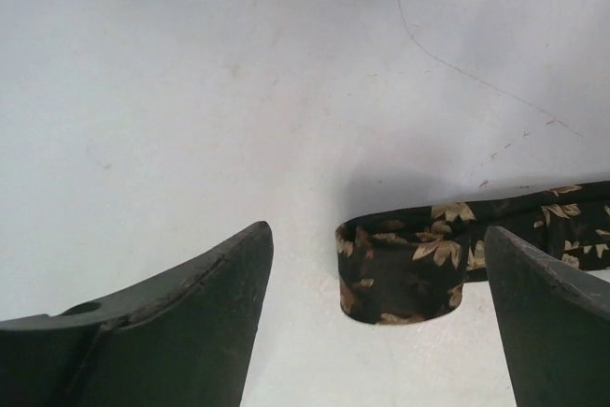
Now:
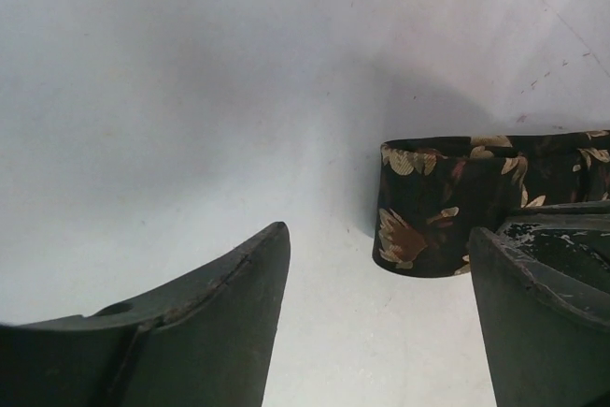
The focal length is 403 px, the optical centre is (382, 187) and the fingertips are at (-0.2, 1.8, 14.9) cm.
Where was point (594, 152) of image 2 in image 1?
[556, 210]
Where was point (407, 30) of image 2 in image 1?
[367, 134]
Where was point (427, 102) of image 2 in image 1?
[391, 183]
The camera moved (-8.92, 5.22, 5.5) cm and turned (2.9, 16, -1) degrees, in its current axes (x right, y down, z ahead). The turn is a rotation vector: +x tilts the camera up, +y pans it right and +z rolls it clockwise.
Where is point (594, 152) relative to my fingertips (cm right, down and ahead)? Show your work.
Match in image 1: (556, 210)
Lens distortion: small
Corrected for the turn = (556, 210) rotated by (-2.9, -16, 1) degrees = (434, 230)
Parallax in x = 434 - 594 = -160 px
Pixels from centre = 434 - 382 = 52 px
Depth = (focal length * move right - pixels from centre * move ahead) / parallax = (403 * (-8.92) - 52 * 5.5) / (-160) = (-3594.76 - 286) / (-160) = -3880.76 / (-160) = 24.3 cm
Right of the camera ≈ 13.0 cm
Down from the camera ≈ -2.1 cm
Offset = (right, down, depth) - fingertips = (13.0, -2.1, 24.3) - (-0.2, 1.8, 14.9) = (13.2, -3.9, 9.4) cm
Would the fingertips close on that exact spot? no
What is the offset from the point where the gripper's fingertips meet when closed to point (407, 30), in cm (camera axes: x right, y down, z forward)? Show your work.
Match in image 1: (367, 134)
Lens distortion: small
Corrected for the turn = (367, 134) rotated by (-2.9, -16, 1) degrees = (251, 151)
Parallax in x = 251 - 407 = -156 px
Pixels from centre = 251 - 382 = -131 px
Depth = (focal length * move right - pixels from centre * move ahead) / parallax = (403 * (-8.92) - (-131) * 5.5) / (-156) = (-3594.76 - (-720.5)) / (-156) = -2874.26 / (-156) = 18.4 cm
Right of the camera = (x - centre x) * depth / focal length = (407 - 382) * 18.4 / 403 = 1.1 cm
Down from the camera = (y - centre y) * depth / focal length = (30 - 187) * 18.4 / 403 = -7.2 cm
Offset = (right, down, depth) - fingertips = (1.1, -7.2, 18.4) - (-0.2, 1.8, 14.9) = (1.3, -9.0, 3.5) cm
Would the fingertips close on that exact spot? no
